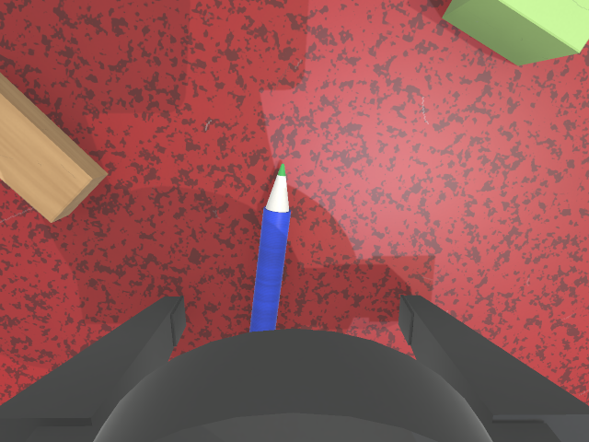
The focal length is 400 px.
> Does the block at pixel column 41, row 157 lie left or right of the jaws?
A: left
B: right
A
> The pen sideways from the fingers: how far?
Left 0.8 cm.
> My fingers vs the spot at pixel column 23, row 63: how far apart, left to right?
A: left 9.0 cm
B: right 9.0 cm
A
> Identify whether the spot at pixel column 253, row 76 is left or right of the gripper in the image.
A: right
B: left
B
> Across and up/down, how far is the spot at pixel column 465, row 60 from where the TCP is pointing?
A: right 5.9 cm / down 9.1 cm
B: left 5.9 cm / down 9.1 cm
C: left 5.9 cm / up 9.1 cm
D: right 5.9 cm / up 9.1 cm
D
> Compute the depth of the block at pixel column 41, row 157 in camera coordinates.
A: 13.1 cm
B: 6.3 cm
A
